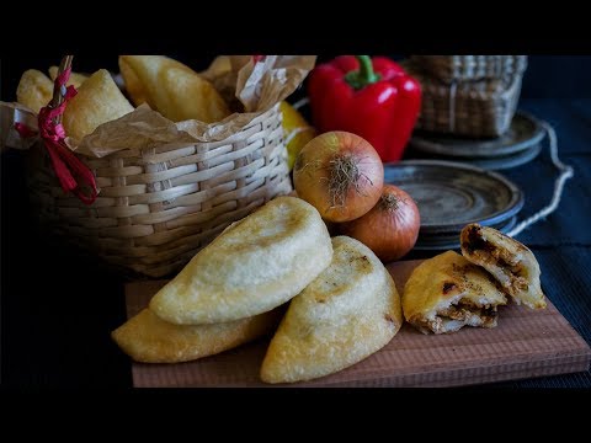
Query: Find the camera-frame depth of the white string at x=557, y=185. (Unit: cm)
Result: 123.9 centimeters
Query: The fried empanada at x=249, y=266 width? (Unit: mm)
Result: 70 millimeters
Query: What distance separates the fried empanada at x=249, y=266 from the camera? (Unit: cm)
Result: 89.0 centimeters
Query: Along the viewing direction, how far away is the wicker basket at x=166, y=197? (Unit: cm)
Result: 99.0 centimeters
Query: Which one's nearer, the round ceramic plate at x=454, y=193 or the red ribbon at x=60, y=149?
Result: the red ribbon
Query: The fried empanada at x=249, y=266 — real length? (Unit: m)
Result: 0.142 meters
